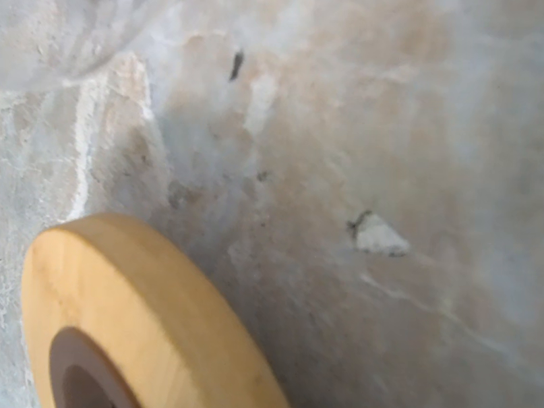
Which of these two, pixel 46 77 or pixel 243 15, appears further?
pixel 46 77

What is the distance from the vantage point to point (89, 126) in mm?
116

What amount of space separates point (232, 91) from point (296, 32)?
17 millimetres

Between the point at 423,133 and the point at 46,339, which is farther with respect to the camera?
the point at 46,339

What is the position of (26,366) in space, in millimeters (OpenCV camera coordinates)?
(-111, 69, 191)

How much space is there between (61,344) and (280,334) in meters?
0.05

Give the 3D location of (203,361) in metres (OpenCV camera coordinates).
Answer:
(-0.010, 0.021, 0.064)

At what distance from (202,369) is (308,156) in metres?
0.04

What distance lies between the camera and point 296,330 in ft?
0.29

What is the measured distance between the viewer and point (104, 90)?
109 mm

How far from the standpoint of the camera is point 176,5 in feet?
0.29

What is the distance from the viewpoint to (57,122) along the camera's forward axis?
0.13 metres

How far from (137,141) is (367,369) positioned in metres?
0.07

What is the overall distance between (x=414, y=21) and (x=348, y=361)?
0.175 feet

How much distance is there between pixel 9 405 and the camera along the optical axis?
0.730ft

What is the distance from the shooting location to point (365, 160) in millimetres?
73

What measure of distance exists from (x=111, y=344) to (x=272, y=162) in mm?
41

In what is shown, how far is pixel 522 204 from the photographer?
6.1cm

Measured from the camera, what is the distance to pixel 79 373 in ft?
0.29

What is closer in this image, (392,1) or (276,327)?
(392,1)

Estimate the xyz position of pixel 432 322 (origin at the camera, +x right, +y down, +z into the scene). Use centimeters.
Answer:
(2.4, 1.7, 7.2)

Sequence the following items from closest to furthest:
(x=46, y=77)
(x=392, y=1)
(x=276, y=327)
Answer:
1. (x=392, y=1)
2. (x=276, y=327)
3. (x=46, y=77)

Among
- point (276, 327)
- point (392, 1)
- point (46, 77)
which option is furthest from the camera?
point (46, 77)
